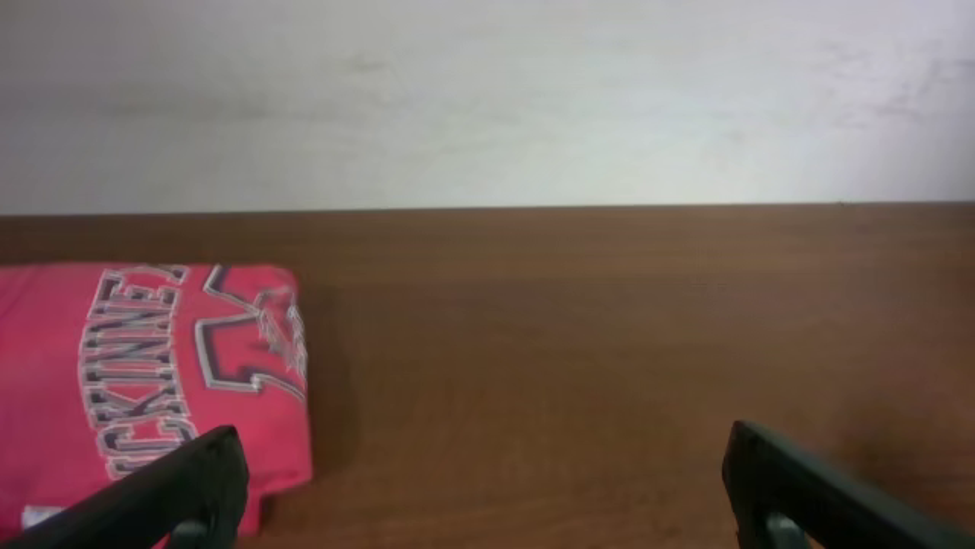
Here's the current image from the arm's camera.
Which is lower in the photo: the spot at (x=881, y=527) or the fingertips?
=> the spot at (x=881, y=527)
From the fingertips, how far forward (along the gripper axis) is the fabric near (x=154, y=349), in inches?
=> 6.9 inches
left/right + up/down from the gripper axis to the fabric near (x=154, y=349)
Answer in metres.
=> 0.201 metres to the left / 0.098 metres down
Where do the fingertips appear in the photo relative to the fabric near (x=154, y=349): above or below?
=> below
